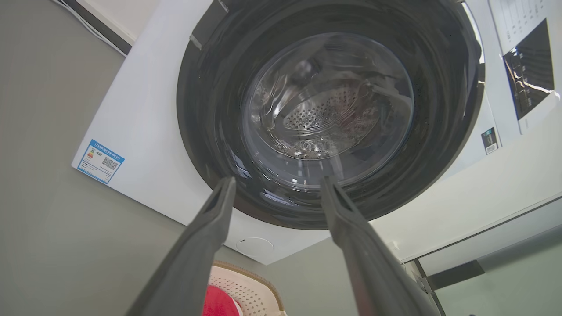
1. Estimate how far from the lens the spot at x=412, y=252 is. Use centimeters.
192.5
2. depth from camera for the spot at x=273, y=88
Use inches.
14.6
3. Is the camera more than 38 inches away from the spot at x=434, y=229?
Yes.
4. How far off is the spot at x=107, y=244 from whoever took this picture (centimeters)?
44.3
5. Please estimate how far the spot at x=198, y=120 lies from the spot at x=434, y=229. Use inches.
79.2
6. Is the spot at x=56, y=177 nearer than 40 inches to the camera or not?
Yes.
